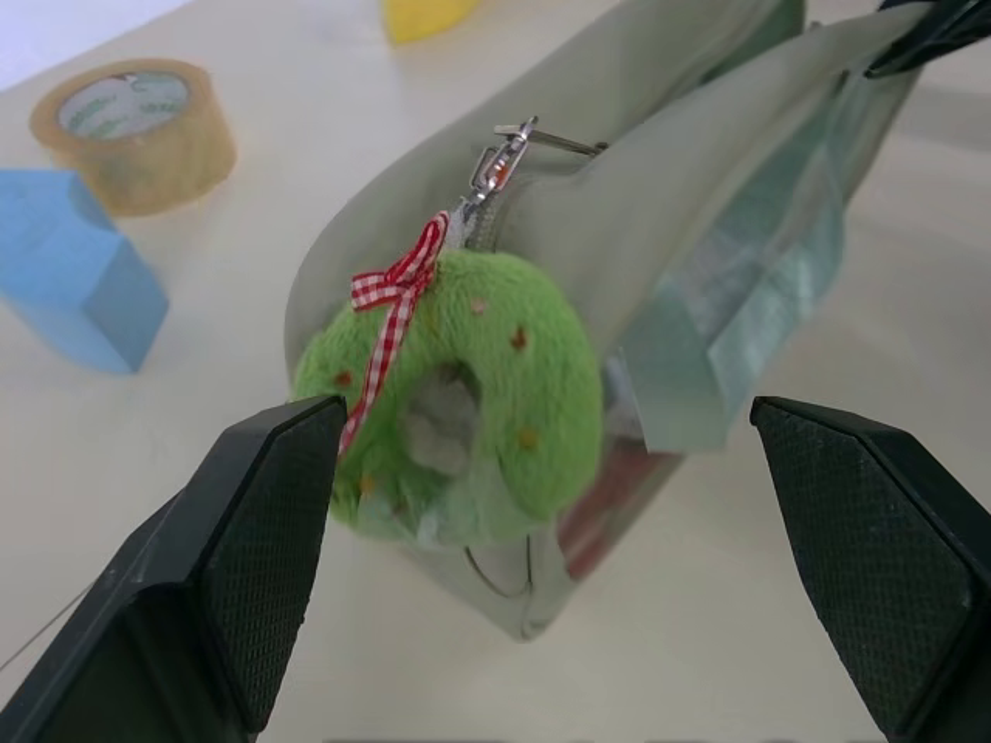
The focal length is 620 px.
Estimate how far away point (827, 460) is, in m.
0.082
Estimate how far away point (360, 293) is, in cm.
12.3
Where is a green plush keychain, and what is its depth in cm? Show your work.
Location: (469, 336)
Edges: (354, 280), (537, 524)
Span in the image = √((537 − 354)² + (524 − 280)²) = 305 px
Physical span ≈ 6.2 cm
Depth = focal length × physical span / span in the image = 620 × 6.2 / 305 = 12.6 cm
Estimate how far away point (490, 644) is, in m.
0.211
